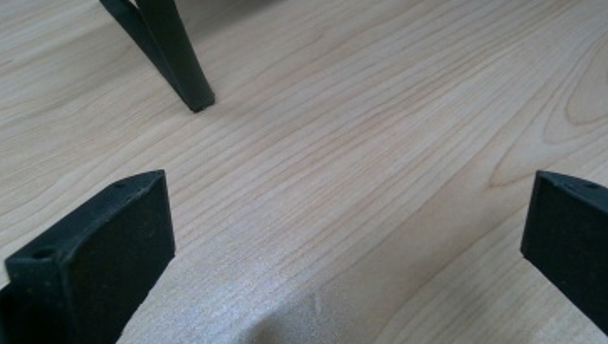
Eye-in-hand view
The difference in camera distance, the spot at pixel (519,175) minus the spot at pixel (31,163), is -4.9 centimeters.
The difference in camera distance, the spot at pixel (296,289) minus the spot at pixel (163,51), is -3.5 centimeters.
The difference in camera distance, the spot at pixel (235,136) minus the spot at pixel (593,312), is 9.3 centimeters.
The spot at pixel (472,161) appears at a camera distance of 13.3 centimeters.
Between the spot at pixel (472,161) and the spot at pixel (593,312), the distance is 7.2 centimeters.
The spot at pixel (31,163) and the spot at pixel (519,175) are 21.3 centimeters apart.
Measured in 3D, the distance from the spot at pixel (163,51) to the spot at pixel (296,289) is 10.9 centimeters.
